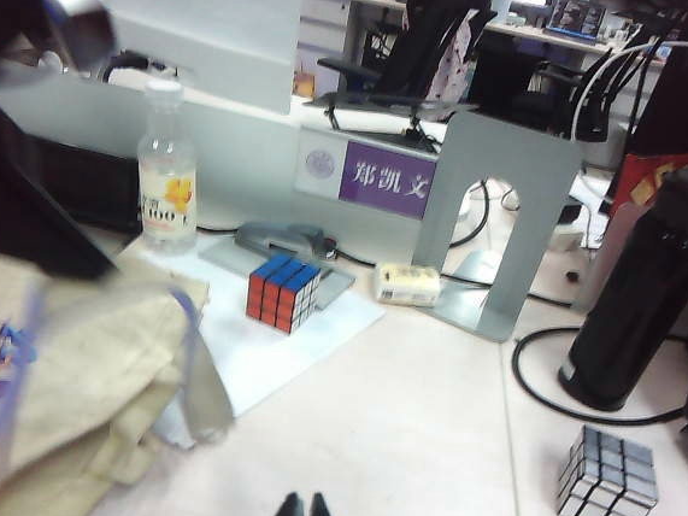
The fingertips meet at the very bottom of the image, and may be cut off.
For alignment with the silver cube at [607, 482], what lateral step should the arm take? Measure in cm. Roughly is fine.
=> Right 20cm
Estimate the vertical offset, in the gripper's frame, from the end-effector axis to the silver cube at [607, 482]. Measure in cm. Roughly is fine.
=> Down 28cm
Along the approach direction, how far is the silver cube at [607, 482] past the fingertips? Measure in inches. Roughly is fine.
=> About 9in
